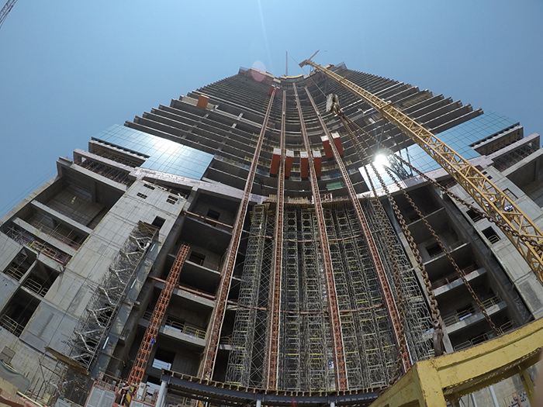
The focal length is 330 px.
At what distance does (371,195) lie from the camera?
126 ft

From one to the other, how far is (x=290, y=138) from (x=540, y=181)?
118 feet

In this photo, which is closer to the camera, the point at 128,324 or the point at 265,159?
the point at 128,324

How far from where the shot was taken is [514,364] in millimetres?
7094

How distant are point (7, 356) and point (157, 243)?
12.6 metres

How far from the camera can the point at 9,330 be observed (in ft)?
73.4

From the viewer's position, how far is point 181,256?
31.0m

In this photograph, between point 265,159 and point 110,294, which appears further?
point 265,159

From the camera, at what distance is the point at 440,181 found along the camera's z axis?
37.7 meters

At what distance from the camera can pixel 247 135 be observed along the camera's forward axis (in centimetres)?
5684

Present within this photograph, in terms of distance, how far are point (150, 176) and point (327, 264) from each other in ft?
72.4

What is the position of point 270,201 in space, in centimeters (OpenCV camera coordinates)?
(-14, -18, 3947)

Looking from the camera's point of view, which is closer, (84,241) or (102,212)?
(84,241)

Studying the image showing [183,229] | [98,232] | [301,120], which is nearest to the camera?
[98,232]

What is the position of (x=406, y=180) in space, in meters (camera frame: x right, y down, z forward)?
(15.68, -2.71, 38.69)

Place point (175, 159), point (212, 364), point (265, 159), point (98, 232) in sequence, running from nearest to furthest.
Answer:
point (212, 364) → point (98, 232) → point (175, 159) → point (265, 159)

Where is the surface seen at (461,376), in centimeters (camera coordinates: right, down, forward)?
(394, 358, 688)

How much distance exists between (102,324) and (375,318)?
2104 cm

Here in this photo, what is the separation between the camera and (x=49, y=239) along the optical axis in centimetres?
2798

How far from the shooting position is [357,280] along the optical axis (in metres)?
33.2

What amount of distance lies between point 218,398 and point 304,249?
20779mm

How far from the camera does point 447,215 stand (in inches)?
1357

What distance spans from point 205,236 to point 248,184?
8.69 m
